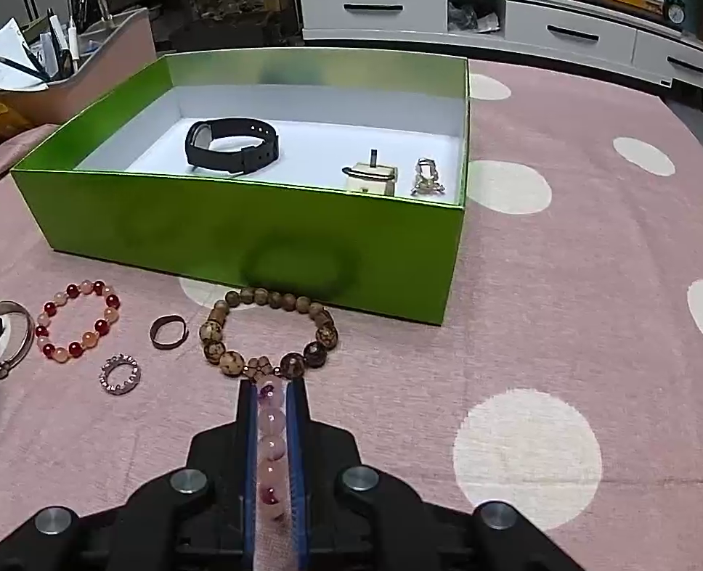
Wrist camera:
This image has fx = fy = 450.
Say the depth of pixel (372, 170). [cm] 20.9 centimeters
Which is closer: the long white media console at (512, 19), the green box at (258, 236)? the green box
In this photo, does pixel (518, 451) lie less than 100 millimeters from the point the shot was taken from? no
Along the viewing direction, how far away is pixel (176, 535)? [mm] 61 millimeters
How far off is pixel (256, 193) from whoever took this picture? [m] 0.190 meters
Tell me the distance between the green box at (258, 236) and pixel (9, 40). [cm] 52.8 centimeters
